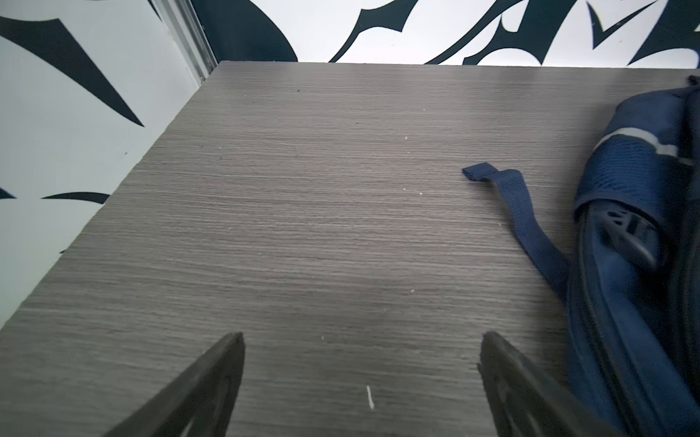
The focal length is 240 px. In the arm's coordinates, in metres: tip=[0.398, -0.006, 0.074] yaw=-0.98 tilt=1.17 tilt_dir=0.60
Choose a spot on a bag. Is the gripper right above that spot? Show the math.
Bag: pixel (625, 287)
Going straight down, the gripper lands at: (357, 377)
Gap right in the picture ≈ 0.145 m
Gap up in the picture ≈ 0.031 m
Picture right, in the arm's axes = (cos(yaw), sin(yaw)) = (cos(-0.98), sin(-0.98)) = (0.557, -0.830)
Picture up, in the arm's axes = (-sin(yaw), cos(yaw)) = (0.830, 0.557)
Move = gap right × picture right + gap up × picture up = 0.145 × (0.557, -0.830) + 0.031 × (0.830, 0.557) = (0.106, -0.103) m
Target = tip + move = (0.398, -0.006) + (0.106, -0.103) = (0.504, -0.109) m
Distance to move = √(0.106² + (-0.103)²) = 0.148 m
Lined up (within 0.02 m)? 0.148 ≥ 0.02, so no
